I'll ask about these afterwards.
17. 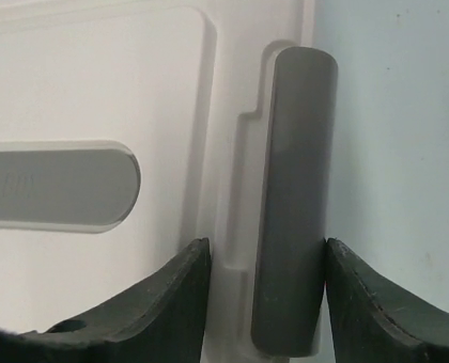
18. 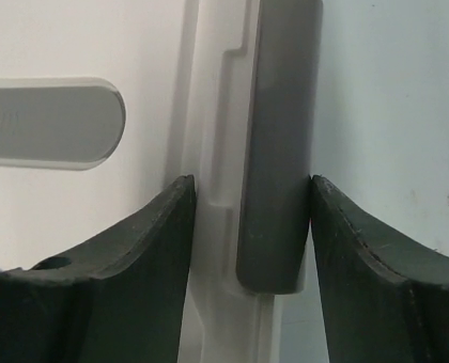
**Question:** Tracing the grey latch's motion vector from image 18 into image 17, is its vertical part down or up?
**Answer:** down

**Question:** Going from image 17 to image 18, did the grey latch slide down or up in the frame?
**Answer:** up

